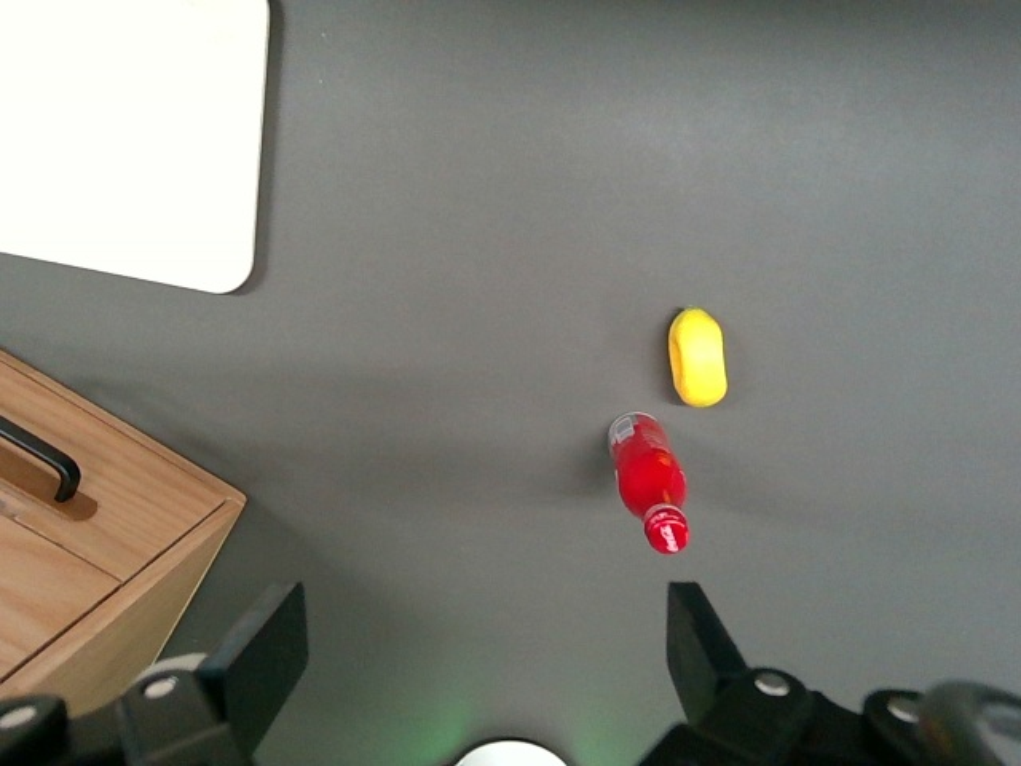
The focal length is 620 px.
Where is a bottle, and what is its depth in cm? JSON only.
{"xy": [650, 474], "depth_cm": 45.2}
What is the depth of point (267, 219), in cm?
53.9
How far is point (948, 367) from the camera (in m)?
0.55
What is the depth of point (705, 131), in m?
0.51
